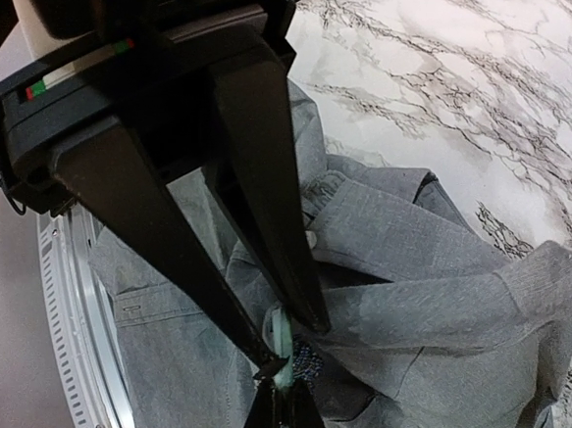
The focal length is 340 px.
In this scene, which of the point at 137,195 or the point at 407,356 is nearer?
the point at 137,195

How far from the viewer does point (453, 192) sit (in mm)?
242

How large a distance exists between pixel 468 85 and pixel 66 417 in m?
0.580

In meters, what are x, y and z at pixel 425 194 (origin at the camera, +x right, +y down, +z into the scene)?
(0.099, -0.014, 0.224)

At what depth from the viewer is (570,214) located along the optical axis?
202mm

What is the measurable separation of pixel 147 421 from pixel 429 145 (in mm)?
336

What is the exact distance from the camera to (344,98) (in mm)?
303

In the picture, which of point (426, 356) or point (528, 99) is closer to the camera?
point (426, 356)

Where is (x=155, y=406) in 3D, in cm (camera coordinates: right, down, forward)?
(-10.9, 16.1, 23.3)

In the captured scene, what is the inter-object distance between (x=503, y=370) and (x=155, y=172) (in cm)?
19.0

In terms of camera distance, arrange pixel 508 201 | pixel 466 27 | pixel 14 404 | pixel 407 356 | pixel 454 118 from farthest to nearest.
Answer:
pixel 14 404, pixel 466 27, pixel 454 118, pixel 508 201, pixel 407 356

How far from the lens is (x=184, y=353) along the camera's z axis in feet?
0.794

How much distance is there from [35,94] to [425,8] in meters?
0.393

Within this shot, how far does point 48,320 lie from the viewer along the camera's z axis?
0.355 m

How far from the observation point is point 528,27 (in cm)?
26.3

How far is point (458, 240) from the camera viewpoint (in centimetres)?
15.0

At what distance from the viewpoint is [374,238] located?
0.522 ft

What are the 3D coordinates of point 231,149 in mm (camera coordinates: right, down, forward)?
(-13, -16, 79)

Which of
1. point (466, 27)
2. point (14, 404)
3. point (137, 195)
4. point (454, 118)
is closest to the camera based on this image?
point (137, 195)

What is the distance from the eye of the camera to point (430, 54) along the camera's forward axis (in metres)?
0.290

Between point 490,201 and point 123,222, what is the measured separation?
0.254 meters

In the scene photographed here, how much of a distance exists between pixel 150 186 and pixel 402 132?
25.0 centimetres
